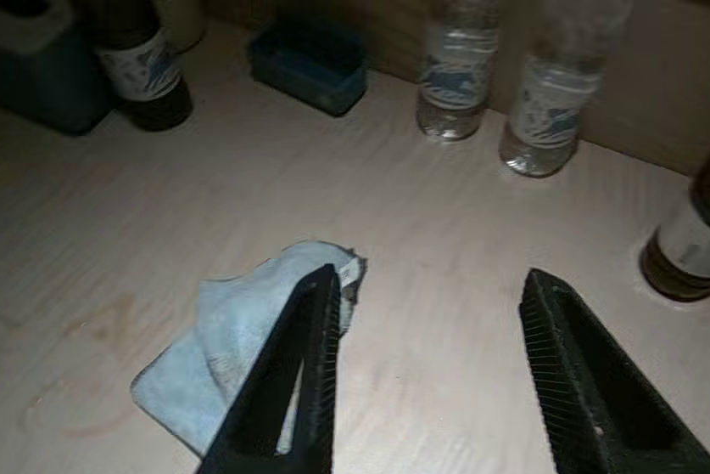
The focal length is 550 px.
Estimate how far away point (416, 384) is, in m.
0.417
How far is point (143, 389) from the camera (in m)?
0.404
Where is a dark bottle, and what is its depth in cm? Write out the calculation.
Pixel: (153, 87)
Edge pixels: (106, 71), (167, 44)
Size in the image = sqrt((167 - 106)^2 + (71 - 44)^2) = 67 px
Real size ≈ 5.7 cm
Distance from the camera = focal length * real size / size in the image = 550 * 5.7 / 67 = 46.8 cm
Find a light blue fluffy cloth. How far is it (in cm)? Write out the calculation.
Pixel: (187, 385)
Edge pixels: (149, 414), (341, 247)
Size in the image = sqrt((341 - 149)^2 + (414 - 247)^2) = 254 px
Real size ≈ 19.1 cm
Distance from the camera = focal length * real size / size in the image = 550 * 19.1 / 254 = 41.4 cm
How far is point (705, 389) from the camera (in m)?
0.419
